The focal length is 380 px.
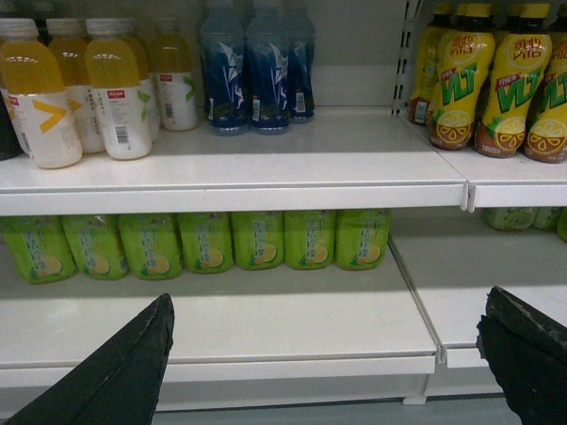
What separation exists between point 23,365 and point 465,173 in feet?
2.328

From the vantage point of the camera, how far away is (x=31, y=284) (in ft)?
2.361

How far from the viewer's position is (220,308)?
2.169ft

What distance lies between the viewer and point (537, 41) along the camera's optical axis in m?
0.488

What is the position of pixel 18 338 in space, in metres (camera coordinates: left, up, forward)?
(0.426, -0.204, 0.610)

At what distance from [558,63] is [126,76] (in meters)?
0.579

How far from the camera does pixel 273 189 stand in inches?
19.04

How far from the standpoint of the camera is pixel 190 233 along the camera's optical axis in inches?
26.72

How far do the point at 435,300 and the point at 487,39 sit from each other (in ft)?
1.399

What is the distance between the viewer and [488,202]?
493 mm

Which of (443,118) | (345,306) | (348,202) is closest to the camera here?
(348,202)

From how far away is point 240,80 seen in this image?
632 mm

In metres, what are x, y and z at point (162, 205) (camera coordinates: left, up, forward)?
(0.154, 0.009, 0.484)

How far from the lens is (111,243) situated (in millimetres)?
681

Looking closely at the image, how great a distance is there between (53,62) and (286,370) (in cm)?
53.8

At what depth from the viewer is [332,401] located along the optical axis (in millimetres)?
673

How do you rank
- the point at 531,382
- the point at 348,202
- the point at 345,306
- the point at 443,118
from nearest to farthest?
the point at 531,382 → the point at 348,202 → the point at 443,118 → the point at 345,306

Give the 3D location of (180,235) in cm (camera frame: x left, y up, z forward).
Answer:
(18.9, -4.2, 69.9)

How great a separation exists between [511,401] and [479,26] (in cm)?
57.4

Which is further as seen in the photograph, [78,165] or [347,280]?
[347,280]

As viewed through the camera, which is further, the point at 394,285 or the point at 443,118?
the point at 394,285

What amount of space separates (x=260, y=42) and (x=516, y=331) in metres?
0.607

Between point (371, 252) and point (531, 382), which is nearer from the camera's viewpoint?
point (531, 382)
